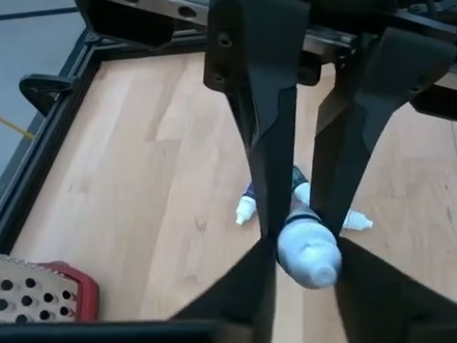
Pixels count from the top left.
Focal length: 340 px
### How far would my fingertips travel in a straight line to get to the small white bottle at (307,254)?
0.019 m

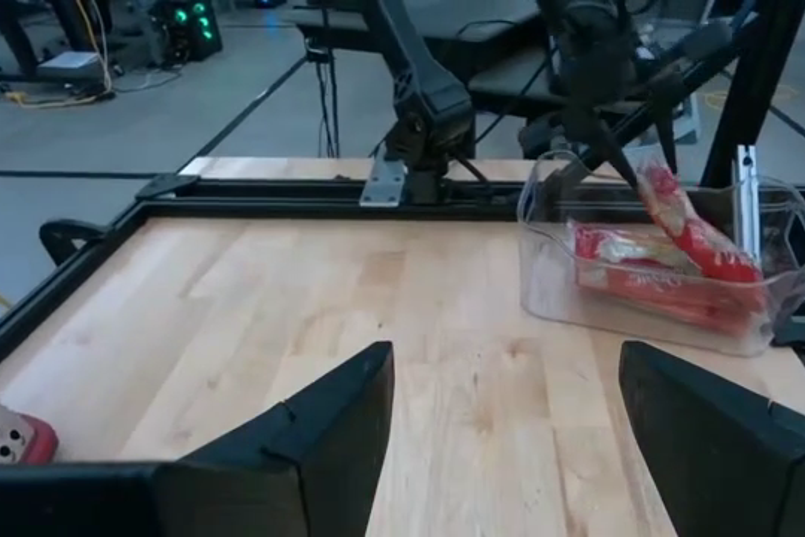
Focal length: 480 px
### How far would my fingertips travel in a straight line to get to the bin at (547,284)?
0.349 m

